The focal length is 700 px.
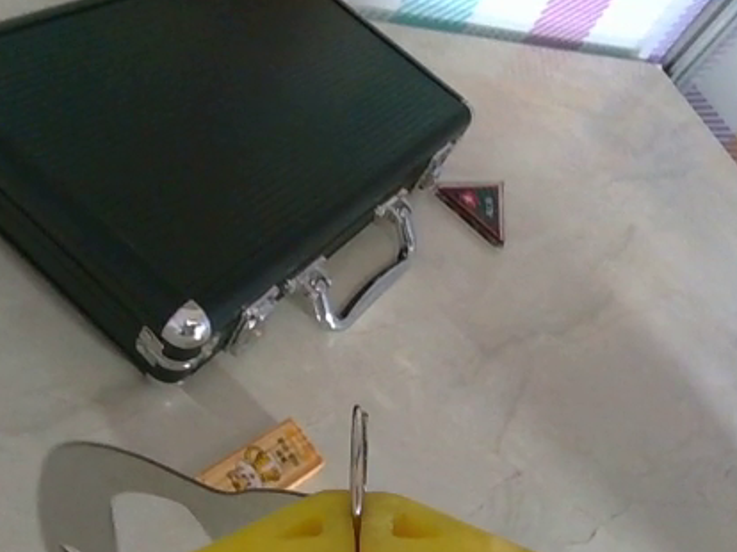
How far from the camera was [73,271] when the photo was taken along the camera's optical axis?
1.044 feet

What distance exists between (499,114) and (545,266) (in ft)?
0.572

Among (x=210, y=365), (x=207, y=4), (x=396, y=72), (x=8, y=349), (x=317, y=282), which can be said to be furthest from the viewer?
(x=396, y=72)

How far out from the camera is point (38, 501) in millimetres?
294

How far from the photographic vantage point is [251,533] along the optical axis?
0.079m

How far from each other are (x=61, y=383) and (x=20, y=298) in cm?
5.2

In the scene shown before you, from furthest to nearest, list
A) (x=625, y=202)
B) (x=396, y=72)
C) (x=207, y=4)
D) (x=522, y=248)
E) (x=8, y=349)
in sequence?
(x=625, y=202)
(x=522, y=248)
(x=396, y=72)
(x=207, y=4)
(x=8, y=349)

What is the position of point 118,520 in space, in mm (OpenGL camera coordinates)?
(-109, -107, -303)

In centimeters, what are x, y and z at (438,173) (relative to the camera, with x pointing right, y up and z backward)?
(5.2, 7.5, -51.5)

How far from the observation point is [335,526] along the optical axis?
81 millimetres

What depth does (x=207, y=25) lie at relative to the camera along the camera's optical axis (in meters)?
0.425

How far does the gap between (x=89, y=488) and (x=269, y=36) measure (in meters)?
0.290

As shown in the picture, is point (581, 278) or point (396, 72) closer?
point (396, 72)

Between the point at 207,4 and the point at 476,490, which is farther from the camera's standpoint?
the point at 207,4

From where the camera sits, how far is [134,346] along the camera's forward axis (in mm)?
325

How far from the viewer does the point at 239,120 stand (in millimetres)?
387

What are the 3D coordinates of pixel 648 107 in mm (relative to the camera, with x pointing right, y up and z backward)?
(309, 185, -772)

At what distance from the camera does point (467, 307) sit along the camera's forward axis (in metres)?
0.471

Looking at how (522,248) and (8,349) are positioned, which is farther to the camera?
(522,248)

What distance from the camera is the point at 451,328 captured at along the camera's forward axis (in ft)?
1.488

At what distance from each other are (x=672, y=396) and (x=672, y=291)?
0.111m

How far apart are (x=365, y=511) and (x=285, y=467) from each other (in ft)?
0.861

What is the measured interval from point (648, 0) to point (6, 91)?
727 millimetres
